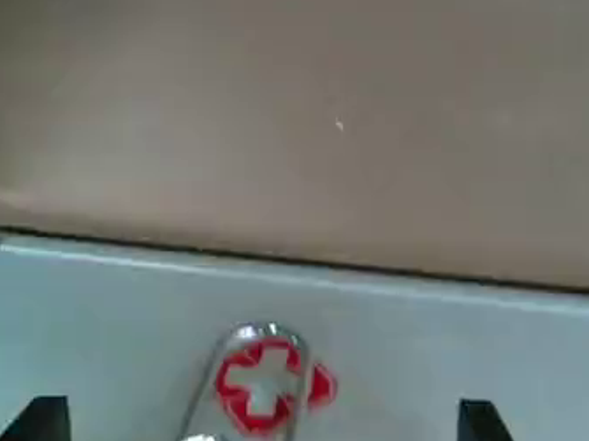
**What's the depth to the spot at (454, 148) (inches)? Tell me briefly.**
That's 7.5 inches.

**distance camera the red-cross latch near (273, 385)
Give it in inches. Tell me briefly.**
Looks like 7.0 inches.

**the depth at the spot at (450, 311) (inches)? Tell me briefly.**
Approximately 7.8 inches.

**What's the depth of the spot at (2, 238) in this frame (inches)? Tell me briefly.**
It's roughly 9.1 inches from the lens.

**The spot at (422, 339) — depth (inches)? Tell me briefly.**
The spot at (422, 339) sits about 7.5 inches away.

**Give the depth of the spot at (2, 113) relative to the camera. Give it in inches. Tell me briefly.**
I'd estimate 8.3 inches.

